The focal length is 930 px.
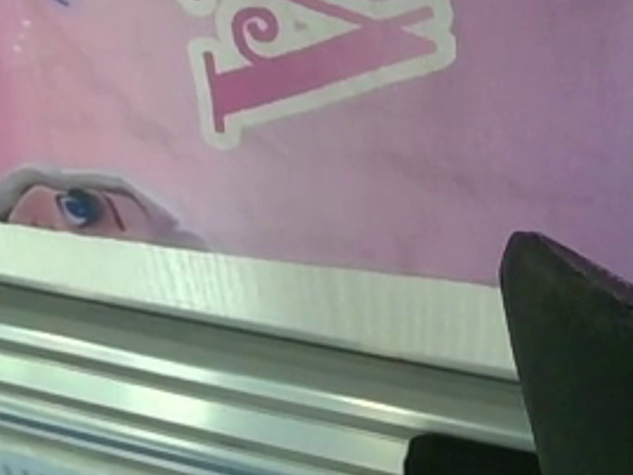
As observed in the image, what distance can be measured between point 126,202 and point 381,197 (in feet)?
0.29

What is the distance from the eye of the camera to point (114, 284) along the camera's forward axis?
1.145 ft

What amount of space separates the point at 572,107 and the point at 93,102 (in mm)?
145

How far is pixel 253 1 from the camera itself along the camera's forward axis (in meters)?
0.25

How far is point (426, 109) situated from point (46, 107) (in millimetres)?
125

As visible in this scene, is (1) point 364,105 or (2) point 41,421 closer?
(1) point 364,105

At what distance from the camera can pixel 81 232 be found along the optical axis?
32.6cm

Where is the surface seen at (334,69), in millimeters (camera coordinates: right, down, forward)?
(5, -47, 256)

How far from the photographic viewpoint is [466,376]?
33.0 centimetres

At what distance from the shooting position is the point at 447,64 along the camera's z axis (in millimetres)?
244

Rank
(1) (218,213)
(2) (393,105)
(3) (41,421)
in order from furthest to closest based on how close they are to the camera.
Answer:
(3) (41,421)
(1) (218,213)
(2) (393,105)

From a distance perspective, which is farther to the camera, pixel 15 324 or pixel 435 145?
pixel 15 324

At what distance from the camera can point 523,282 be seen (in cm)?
14.3

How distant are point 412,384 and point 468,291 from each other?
58 mm

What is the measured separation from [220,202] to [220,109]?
0.04 meters

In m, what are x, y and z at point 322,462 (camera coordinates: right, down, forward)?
(0.002, 0.088, 0.383)

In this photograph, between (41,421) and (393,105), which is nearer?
(393,105)

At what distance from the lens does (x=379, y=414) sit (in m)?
0.35

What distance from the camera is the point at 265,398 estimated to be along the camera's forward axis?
0.37 metres

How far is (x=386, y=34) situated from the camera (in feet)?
0.80

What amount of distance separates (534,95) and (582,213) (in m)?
0.04

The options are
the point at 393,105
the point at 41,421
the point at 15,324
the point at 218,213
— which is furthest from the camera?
the point at 41,421

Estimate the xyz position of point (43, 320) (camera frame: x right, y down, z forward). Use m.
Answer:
(-0.112, 0.034, 0.380)
